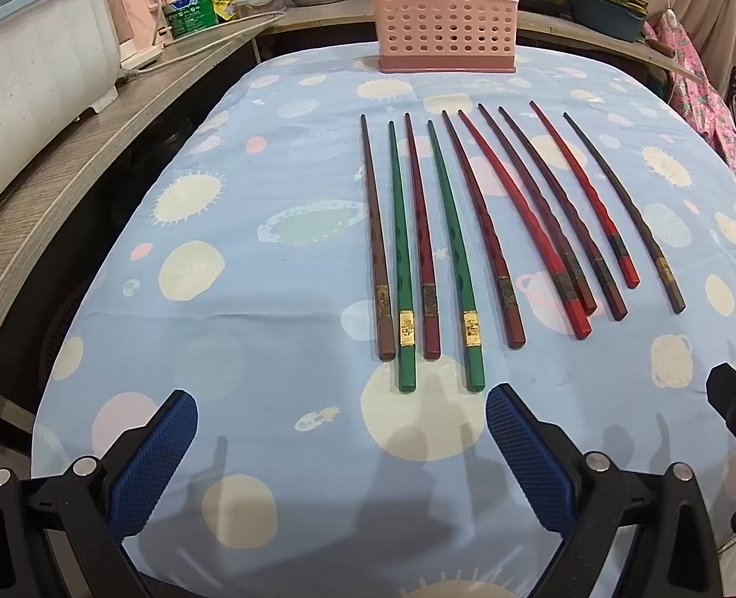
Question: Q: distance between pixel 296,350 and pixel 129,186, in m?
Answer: My estimate is 0.556 metres.

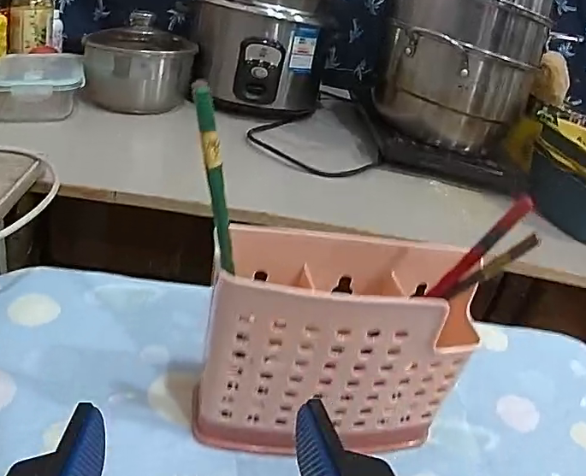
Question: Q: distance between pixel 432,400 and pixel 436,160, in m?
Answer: My estimate is 0.516 metres.

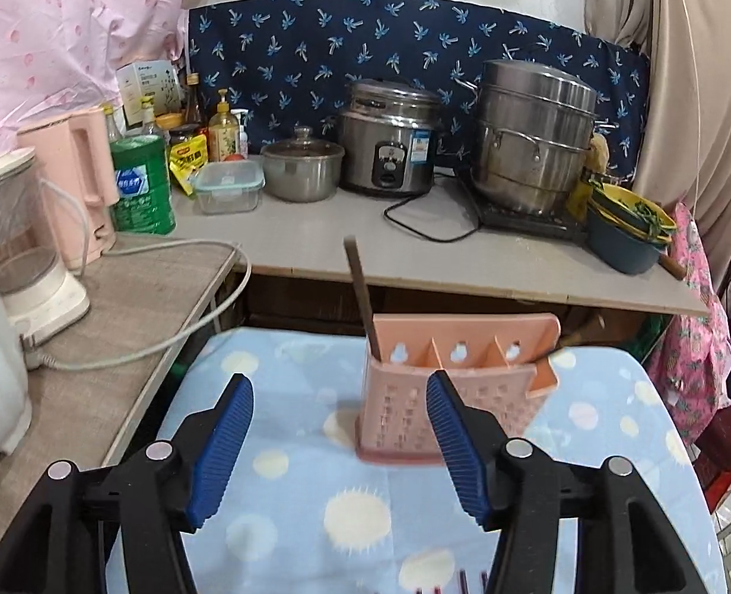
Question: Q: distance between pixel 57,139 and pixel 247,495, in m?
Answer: My estimate is 0.525 metres.

